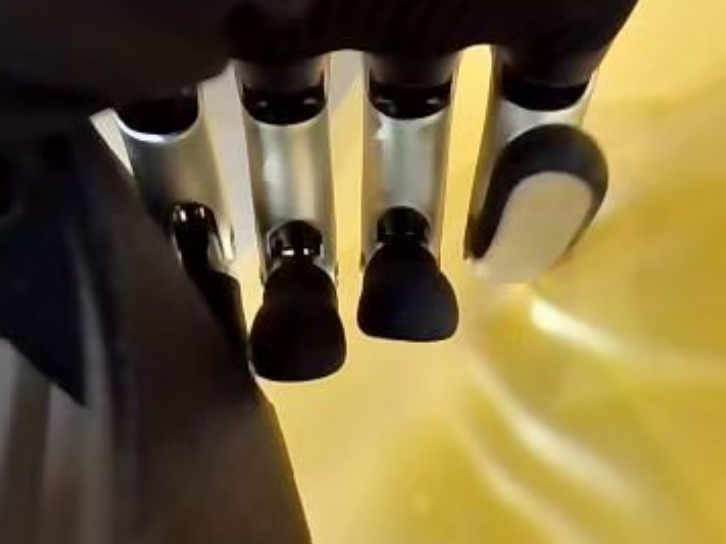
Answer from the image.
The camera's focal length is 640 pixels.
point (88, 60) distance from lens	6 cm
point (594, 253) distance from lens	21 cm
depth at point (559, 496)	18 cm
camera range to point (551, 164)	10 cm
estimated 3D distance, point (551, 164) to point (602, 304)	11 cm
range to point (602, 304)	20 cm
